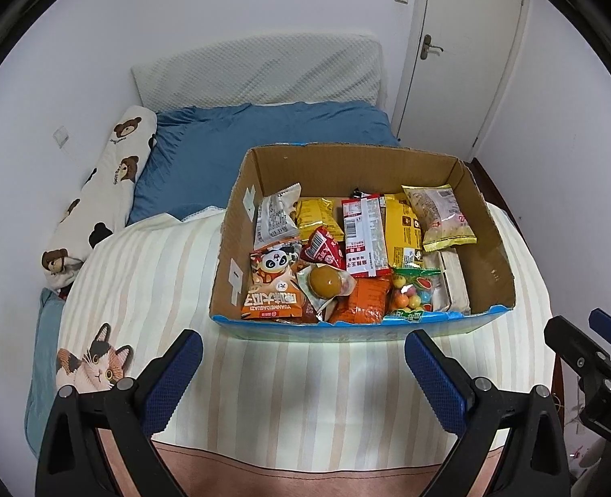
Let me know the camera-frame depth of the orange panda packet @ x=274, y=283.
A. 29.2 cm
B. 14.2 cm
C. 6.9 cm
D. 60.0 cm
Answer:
A
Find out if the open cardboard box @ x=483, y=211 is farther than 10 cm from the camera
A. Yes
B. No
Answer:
A
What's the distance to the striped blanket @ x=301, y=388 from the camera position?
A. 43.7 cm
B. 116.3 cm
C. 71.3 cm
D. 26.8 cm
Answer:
D
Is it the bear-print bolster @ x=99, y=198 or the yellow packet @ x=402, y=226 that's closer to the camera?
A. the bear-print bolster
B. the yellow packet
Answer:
B
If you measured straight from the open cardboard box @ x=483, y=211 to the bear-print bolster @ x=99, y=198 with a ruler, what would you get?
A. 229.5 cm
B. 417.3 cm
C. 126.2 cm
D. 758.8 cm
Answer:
C
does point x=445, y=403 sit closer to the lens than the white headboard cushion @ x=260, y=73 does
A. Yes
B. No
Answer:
A
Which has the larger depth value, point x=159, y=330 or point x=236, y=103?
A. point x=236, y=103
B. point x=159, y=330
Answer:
A
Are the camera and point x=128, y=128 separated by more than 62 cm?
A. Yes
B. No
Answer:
A
